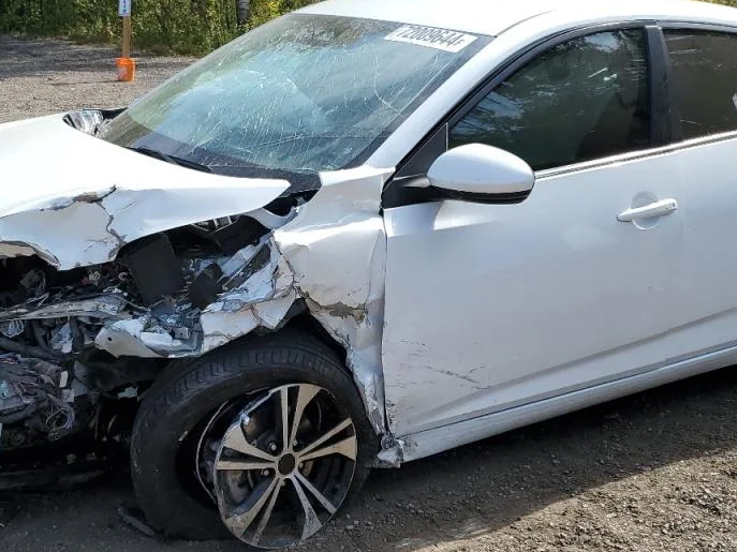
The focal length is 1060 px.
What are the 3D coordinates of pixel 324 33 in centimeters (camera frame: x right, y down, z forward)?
(-18, -98, 426)

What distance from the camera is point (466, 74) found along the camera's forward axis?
3654 mm

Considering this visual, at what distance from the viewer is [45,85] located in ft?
55.2

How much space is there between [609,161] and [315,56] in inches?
46.7

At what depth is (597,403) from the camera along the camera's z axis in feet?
13.4

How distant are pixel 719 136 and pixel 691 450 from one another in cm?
125

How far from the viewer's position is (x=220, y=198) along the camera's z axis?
331 cm

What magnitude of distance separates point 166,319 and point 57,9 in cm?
2726

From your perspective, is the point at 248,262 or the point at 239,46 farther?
the point at 239,46

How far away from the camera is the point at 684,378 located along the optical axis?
4.75 m

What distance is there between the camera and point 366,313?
3422mm

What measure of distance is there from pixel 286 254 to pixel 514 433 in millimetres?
1593

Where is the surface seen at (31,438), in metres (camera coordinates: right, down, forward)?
(-1.09, 0.53, 3.36)

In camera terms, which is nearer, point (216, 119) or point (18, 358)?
point (18, 358)

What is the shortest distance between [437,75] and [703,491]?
1818 mm

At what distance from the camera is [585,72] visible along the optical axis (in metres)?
3.95

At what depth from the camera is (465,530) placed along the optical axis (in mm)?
3676

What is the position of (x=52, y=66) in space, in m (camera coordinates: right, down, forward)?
(-6.07, -4.01, 19.96)

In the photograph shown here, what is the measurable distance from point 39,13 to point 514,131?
90.1 ft

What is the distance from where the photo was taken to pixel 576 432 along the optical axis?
14.5 ft
